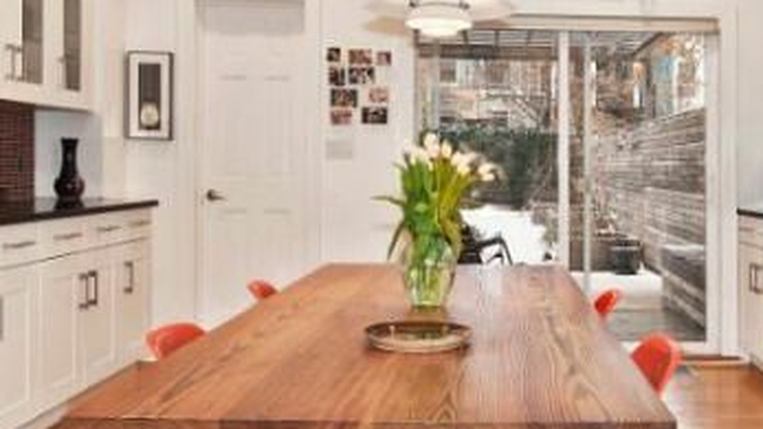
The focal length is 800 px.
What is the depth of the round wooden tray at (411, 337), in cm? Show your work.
Endpoints: (365, 335), (470, 335)
Physical span ≈ 23.3 cm
Apparent span = 470 − 365 = 105 px
Depth = focal length × physical span / apparent span = 800 × 23.3 / 105 = 177.5 cm
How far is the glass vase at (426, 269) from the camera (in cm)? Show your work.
Endpoints: (429, 237), (429, 310)
Physical span ≈ 19.9 cm
Apparent span = 310 − 237 = 73 px
Depth = focal length × physical span / apparent span = 800 × 19.9 / 73 = 218.1 cm
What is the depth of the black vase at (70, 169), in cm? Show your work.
Endpoints: (68, 136), (68, 209)
Physical span ≈ 38.0 cm
Apparent span = 209 − 136 = 73 px
Depth = focal length × physical span / apparent span = 800 × 38.0 / 73 = 416.4 cm
